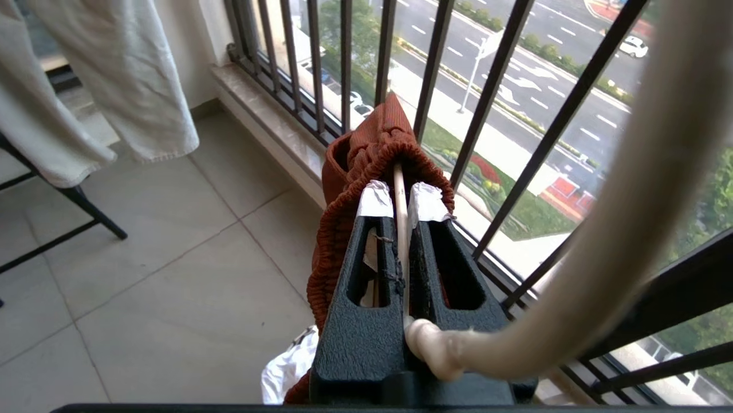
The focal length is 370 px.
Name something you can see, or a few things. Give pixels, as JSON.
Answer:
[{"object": "thin cream hanger", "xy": [398, 189]}, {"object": "rust-brown shorts", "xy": [366, 166]}]

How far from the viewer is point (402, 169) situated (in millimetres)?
134
